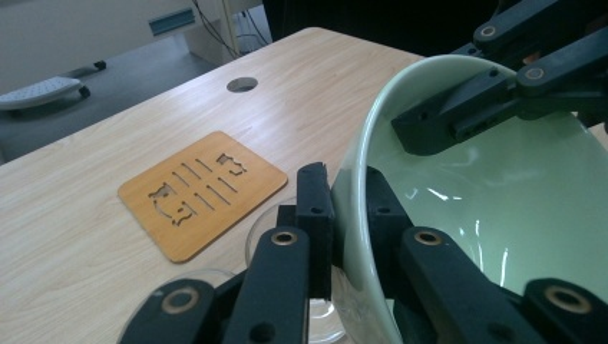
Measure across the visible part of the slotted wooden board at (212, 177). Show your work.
Physical size ≈ 13.8 cm
Opposite edges: (146, 229), (248, 150)
Size in the image = √((248 − 146)² + (229 − 150)²) = 129 px
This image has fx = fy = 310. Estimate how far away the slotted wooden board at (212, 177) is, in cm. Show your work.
Depth = focal length × physical size ÷ size in the image = 310 × 13.8 ÷ 129 = 33.2 cm
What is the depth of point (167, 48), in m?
2.14
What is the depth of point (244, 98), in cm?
46.5
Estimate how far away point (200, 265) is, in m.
0.27
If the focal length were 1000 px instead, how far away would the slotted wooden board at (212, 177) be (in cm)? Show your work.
Depth = focal length × physical size ÷ size in the image = 1000 × 13.8 ÷ 129 = 107.0 cm
